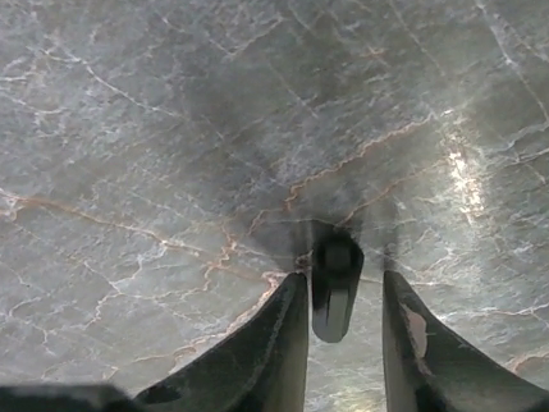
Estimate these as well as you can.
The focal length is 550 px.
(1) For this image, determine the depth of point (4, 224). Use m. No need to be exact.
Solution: Roughly 0.15 metres.
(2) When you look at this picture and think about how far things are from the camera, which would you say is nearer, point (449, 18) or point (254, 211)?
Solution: Point (449, 18).
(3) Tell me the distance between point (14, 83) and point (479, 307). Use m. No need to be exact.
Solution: Roughly 0.13 metres.
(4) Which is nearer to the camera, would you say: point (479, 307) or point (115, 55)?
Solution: Point (115, 55).
